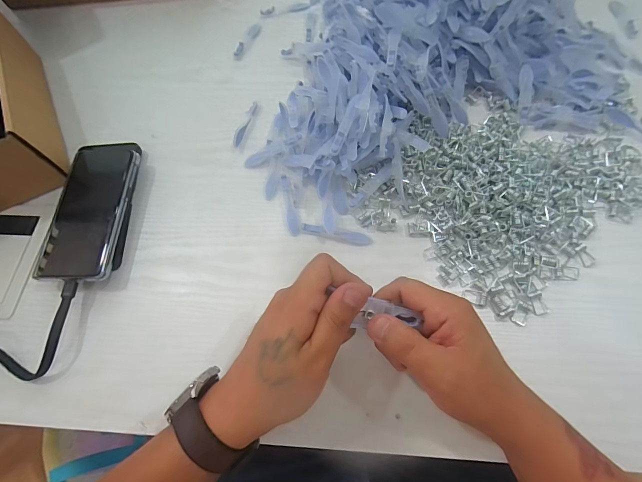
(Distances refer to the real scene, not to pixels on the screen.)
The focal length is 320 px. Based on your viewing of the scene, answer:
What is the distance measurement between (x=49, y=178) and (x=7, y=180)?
0.05m

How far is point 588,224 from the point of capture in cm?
33.9

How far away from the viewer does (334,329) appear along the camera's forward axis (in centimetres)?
22.5

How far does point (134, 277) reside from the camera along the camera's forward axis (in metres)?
0.34

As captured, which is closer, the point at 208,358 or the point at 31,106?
the point at 208,358

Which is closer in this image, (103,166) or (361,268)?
(361,268)

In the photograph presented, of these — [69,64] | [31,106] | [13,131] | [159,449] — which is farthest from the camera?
[69,64]

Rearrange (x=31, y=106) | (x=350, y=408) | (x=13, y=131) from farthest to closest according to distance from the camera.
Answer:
(x=31, y=106), (x=13, y=131), (x=350, y=408)

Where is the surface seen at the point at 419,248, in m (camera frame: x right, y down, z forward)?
(0.105, 0.008, 0.341)

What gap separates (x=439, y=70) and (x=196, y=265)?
0.36 meters

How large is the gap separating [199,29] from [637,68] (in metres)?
0.61

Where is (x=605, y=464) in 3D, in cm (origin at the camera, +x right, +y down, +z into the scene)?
(19.6, 15.5, 22.0)

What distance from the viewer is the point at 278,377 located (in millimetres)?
213

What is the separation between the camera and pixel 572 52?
397mm

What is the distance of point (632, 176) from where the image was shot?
13.97 inches

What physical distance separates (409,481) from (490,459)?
17.7 centimetres

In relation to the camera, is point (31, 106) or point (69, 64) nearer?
point (31, 106)

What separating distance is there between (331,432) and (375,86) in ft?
1.18

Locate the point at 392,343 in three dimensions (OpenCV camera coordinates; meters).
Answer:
(0.051, 0.073, 0.228)

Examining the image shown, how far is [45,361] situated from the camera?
29.3 centimetres

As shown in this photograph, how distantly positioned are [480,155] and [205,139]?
340 millimetres

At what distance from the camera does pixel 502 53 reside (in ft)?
1.29

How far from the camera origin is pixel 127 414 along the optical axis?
291 mm
